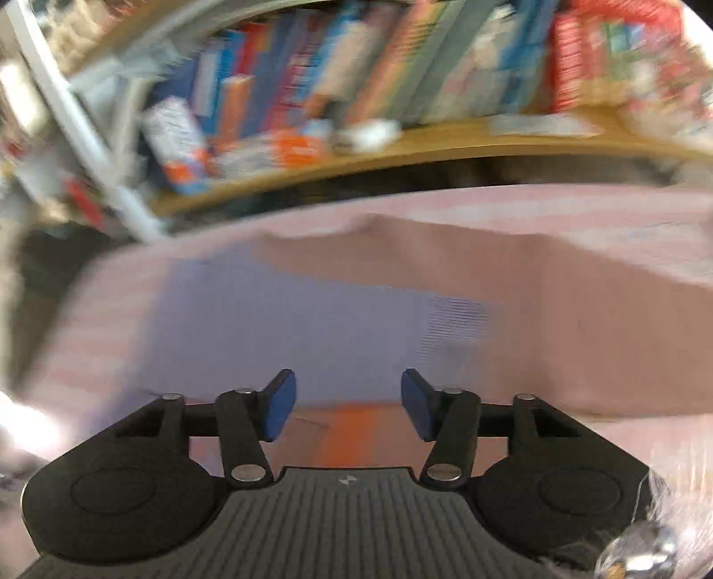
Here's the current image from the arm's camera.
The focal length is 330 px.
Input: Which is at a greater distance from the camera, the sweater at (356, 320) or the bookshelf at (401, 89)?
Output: The bookshelf is farther.
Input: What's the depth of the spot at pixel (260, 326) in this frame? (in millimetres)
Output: It's about 269 millimetres away.
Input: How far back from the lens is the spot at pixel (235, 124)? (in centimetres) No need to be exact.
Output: 39 centimetres.
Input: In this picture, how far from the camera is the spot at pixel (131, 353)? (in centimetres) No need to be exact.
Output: The spot at pixel (131, 353) sits about 32 centimetres away.
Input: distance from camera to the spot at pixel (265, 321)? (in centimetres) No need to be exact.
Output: Maybe 27 centimetres.
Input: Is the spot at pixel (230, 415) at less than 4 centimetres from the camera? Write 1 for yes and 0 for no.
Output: 0
